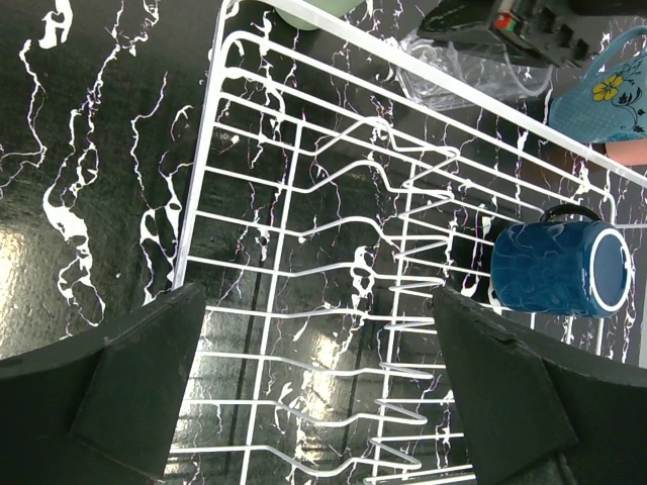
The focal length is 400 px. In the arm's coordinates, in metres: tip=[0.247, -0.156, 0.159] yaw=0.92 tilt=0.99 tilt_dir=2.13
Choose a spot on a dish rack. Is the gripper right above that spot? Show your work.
Dish rack: at (448, 196)
Where the gripper would land: (223, 277)
Gap right in the picture ≈ 0.215 m
Gap up in the picture ≈ 0.074 m
Picture right, in the arm's axes = (cos(yaw), sin(yaw)) = (cos(0.92), sin(0.92)) = (0.606, 0.796)
Picture up, in the arm's axes = (-sin(yaw), cos(yaw)) = (-0.796, 0.606)
Move = gap right · picture right + gap up · picture up = 0.215 · (0.606, 0.796) + 0.074 · (-0.796, 0.606) = (0.071, 0.216) m
New position = tip + move = (0.247, -0.156) + (0.071, 0.216) = (0.318, 0.060) m
Distance to move = √(0.071² + 0.216²) = 0.227 m
Lined up (within 0.02 m)? 0.227 ≥ 0.02, so no
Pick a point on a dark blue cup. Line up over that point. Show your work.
Dark blue cup: at (558, 268)
Where the gripper would land: (223, 277)
Gap right in the picture ≈ 0.255 m
Gap up in the picture ≈ 0.007 m
Picture right, in the arm's axes = (cos(yaw), sin(yaw)) = (cos(0.92), sin(0.92)) = (0.606, 0.796)
Picture up, in the arm's axes = (-sin(yaw), cos(yaw)) = (-0.796, 0.606)
Move = gap right · picture right + gap up · picture up = 0.255 · (0.606, 0.796) + 0.007 · (-0.796, 0.606) = (0.149, 0.207) m
New position = tip + move = (0.247, -0.156) + (0.149, 0.207) = (0.396, 0.051) m
Distance to move = √(0.149² + 0.207²) = 0.255 m
Lined up before the move (within 0.02 m)? 0.255 ≥ 0.02, so no
